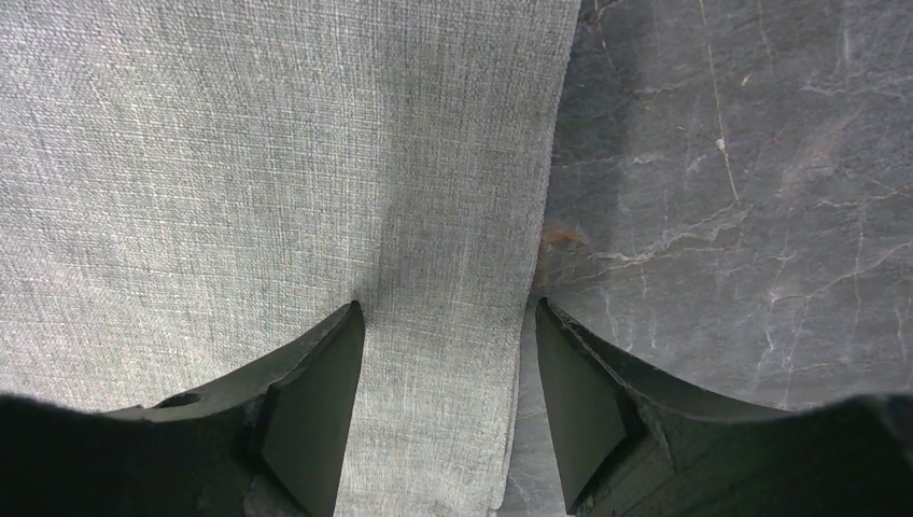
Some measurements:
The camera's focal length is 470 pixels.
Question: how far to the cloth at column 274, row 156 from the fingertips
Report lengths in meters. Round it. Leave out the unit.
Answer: 0.07

